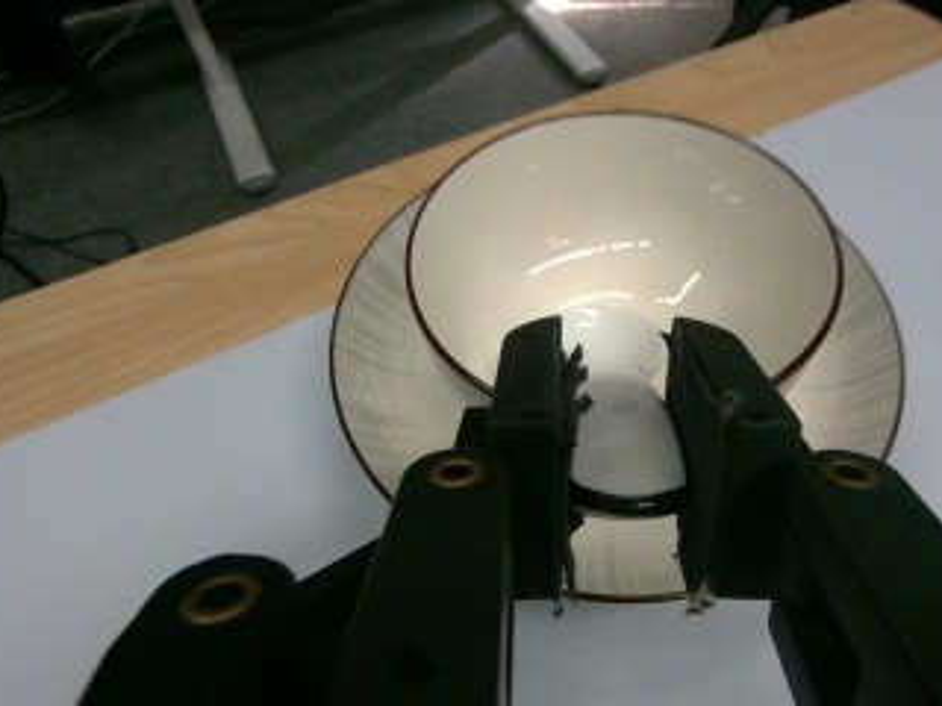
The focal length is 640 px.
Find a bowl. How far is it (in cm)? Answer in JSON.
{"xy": [622, 222], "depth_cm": 21.6}
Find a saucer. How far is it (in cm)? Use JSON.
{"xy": [401, 395], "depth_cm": 20.4}
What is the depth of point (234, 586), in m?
0.060
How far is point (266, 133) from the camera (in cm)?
132.9
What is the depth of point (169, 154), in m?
1.301
